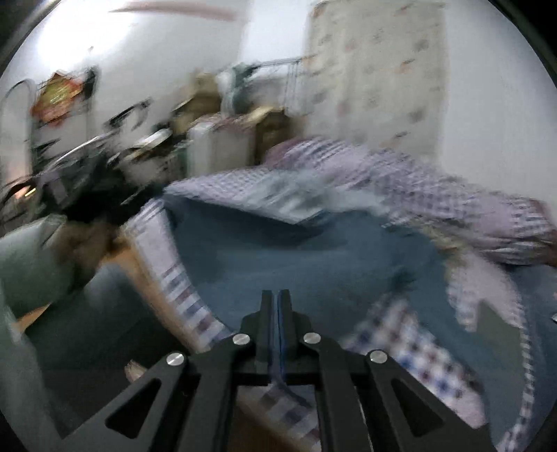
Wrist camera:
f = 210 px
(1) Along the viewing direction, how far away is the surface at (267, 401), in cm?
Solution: Depth: 29 centimetres.
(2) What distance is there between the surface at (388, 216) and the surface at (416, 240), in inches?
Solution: roughly 7 inches
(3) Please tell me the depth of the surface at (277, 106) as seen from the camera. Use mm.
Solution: Roughly 1670 millimetres from the viewpoint.
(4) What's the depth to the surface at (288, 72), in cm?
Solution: Estimated at 153 centimetres.
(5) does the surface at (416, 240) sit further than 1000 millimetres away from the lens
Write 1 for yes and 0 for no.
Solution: 0
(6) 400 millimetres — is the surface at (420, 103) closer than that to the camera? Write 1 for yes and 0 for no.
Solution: 0
